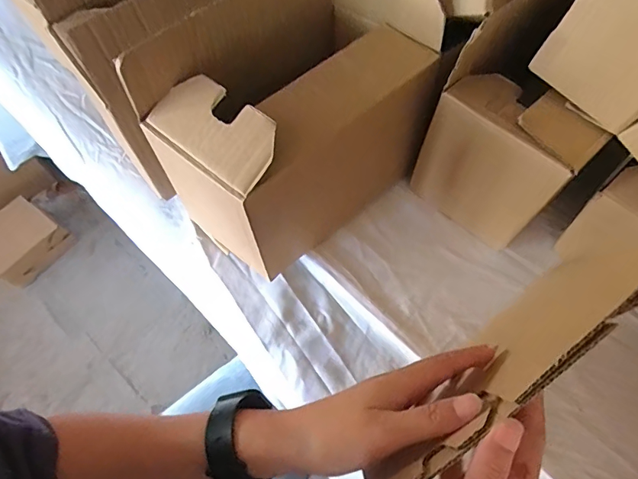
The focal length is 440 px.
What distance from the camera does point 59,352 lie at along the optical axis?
1.097 metres

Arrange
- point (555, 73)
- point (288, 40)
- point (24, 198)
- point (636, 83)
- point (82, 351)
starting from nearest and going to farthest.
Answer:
point (636, 83) → point (555, 73) → point (288, 40) → point (82, 351) → point (24, 198)

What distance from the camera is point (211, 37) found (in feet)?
1.246

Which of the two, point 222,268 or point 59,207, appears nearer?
point 222,268

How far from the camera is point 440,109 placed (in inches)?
16.36

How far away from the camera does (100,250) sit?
45.89 inches

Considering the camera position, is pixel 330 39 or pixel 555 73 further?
pixel 330 39

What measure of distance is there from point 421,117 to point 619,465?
15.10 inches

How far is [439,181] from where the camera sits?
0.498m

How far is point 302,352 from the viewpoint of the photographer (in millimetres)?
460

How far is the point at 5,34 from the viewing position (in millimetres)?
700

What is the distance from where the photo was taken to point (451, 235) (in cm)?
52.1

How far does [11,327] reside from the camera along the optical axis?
1127 millimetres

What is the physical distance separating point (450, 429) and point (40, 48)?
75.5 centimetres

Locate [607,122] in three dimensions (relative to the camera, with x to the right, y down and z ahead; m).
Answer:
(0.241, -0.098, 0.367)

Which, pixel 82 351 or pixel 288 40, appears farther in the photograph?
pixel 82 351

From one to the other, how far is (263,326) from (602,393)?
34.5cm

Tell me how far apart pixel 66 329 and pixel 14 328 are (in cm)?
14.2

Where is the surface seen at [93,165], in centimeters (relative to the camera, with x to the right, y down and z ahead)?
(-30.2, -9.9, 59.1)

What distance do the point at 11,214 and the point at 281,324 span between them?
1093 millimetres

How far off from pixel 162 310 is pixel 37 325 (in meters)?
0.336

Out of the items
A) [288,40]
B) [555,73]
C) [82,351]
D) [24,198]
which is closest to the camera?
[555,73]

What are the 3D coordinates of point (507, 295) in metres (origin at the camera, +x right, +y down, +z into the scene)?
(0.207, 0.062, 0.486)
